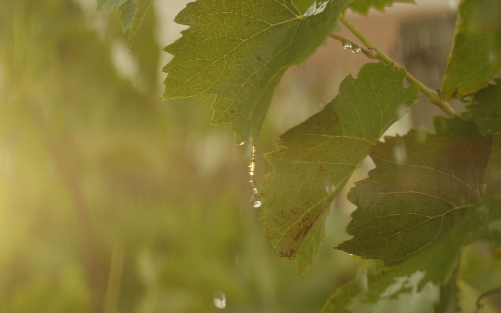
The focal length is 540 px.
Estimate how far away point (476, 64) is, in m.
0.257
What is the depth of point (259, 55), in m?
0.232
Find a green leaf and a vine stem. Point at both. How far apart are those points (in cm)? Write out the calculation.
Green leaf: pixel (328, 158), depth: about 23.9 cm
Vine stem: pixel (388, 60), depth: about 26.1 cm
Gap across the image: about 5.8 cm
Depth gap = 26.1 - 23.9 = 2.2 cm
Total distance = sqrt(gap across the image^2 + depth gap^2) = sqrt(5.8^2 + 2.2^2) = 6.2 cm
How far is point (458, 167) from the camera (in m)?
0.219
